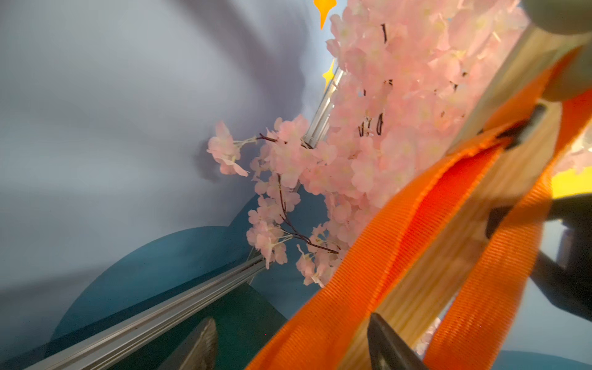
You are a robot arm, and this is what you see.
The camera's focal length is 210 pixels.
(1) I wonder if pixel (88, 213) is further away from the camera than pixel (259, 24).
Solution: No
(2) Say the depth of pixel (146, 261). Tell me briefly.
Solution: Pixel (146, 261) appears at a camera distance of 28.5cm.
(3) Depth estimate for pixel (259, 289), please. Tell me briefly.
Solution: Pixel (259, 289) is at a depth of 57.2cm.
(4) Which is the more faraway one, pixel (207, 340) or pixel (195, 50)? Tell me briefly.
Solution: Between pixel (195, 50) and pixel (207, 340), the one that lies farther from the camera is pixel (195, 50).
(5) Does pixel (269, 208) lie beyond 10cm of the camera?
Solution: Yes
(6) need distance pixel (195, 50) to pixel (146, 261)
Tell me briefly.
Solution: The distance separating pixel (195, 50) and pixel (146, 261) is roughly 25.5cm.
